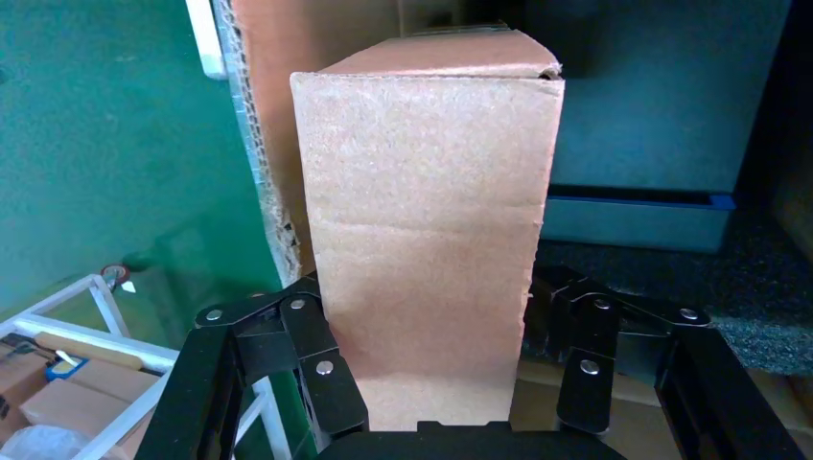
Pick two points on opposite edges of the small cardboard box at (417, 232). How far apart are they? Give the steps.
Real size: about 5.7 cm
Edge pixels: (312, 242), (543, 221)
Size in the image = sqrt((543 - 312)^2 + (242 - 221)^2) = 232 px
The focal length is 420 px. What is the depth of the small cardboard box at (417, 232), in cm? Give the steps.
Distance = focal length * real size / size in the image = 420 * 5.7 / 232 = 10.3 cm
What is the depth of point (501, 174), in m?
0.09
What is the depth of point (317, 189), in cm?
10.1
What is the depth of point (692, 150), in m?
0.31
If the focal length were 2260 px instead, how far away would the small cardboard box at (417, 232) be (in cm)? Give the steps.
Distance = focal length * real size / size in the image = 2260 * 5.7 / 232 = 55.5 cm
